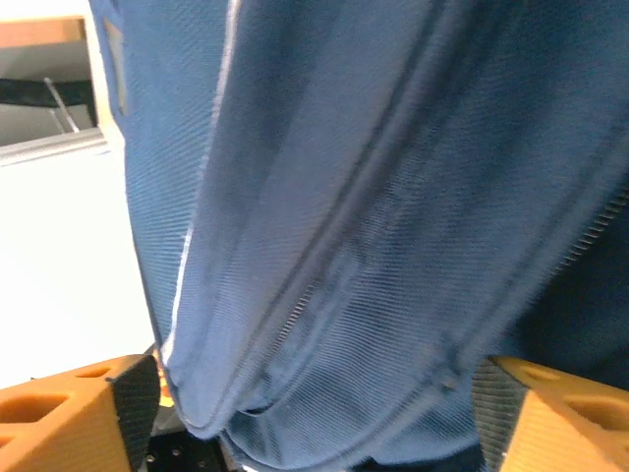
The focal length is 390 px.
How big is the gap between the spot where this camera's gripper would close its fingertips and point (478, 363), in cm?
4.0

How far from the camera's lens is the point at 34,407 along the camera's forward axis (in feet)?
0.237

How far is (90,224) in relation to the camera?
30.00 inches

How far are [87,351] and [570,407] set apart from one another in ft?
2.566

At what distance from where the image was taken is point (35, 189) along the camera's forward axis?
29.19 inches

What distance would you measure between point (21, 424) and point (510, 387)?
0.088m

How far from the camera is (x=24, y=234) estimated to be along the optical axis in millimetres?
708

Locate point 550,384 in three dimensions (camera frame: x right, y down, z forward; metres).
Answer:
(0.046, 0.029, 0.074)

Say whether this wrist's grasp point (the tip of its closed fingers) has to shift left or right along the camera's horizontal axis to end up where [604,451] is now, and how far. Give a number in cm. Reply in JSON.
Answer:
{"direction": "right", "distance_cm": 4.1}

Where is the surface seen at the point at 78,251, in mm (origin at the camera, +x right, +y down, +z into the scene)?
(-449, 34, 737)

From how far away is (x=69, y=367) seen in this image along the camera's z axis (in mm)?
666

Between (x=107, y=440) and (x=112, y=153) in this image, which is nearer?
(x=107, y=440)

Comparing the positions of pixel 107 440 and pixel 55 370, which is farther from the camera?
pixel 55 370

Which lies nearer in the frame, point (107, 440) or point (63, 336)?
point (107, 440)

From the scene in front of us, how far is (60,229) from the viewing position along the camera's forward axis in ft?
2.418

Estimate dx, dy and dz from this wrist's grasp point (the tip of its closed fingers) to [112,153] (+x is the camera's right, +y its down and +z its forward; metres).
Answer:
(-0.423, -0.202, 0.720)

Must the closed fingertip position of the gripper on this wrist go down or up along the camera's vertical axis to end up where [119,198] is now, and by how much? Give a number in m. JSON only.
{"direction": "up", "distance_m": 0.108}

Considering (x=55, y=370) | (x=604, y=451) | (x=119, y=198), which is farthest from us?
(x=119, y=198)

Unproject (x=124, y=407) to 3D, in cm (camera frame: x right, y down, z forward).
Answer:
(-3.9, 3.6, 8.0)

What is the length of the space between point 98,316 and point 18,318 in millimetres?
123

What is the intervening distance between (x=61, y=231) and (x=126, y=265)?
13.5 cm

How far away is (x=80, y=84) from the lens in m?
2.371

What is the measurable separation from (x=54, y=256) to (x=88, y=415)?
787mm

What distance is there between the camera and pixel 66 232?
2.425 ft

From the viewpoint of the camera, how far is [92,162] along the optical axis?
0.802 m

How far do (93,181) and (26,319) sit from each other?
0.948 feet

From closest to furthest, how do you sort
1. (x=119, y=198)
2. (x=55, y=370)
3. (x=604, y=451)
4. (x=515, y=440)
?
1. (x=604, y=451)
2. (x=515, y=440)
3. (x=55, y=370)
4. (x=119, y=198)
